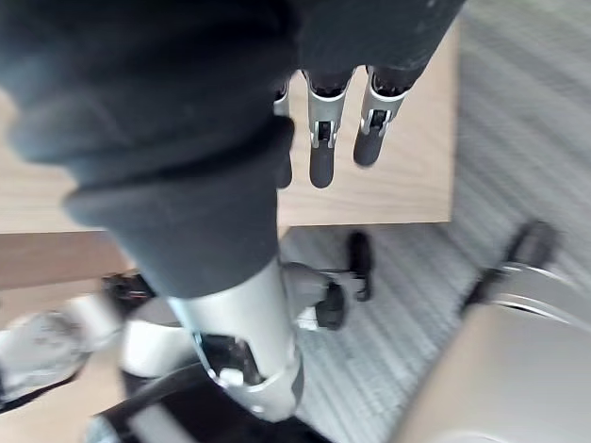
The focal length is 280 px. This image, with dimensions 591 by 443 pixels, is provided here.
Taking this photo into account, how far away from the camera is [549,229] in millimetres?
577

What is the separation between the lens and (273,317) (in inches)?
3.64

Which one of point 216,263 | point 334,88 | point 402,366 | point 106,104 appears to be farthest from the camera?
point 402,366

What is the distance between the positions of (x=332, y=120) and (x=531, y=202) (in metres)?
0.646

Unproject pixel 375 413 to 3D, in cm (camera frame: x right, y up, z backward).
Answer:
(21.7, -52.2, -76.0)

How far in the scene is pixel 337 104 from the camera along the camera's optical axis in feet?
0.441

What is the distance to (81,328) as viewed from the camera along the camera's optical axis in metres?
0.315

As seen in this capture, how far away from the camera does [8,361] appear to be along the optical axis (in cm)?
26.0

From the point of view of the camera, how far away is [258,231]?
0.244ft

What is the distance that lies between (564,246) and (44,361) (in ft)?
2.737

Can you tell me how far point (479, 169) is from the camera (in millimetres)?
655

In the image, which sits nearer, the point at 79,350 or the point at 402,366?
the point at 79,350

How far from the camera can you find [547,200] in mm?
581

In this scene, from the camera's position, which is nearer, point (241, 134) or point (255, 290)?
point (241, 134)

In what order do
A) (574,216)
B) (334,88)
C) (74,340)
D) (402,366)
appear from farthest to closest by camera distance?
(402,366), (574,216), (74,340), (334,88)

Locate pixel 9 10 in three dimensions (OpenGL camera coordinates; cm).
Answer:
(-3.8, 2.8, -3.6)

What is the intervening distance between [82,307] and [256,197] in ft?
1.214

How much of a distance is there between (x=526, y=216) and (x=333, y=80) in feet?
2.204

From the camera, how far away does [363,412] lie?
77.9cm

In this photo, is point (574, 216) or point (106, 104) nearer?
point (106, 104)

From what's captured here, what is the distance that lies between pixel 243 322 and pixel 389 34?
0.260 feet

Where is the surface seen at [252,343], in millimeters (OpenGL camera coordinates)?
(-14, -40, -91)

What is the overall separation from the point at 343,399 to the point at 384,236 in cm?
48.8
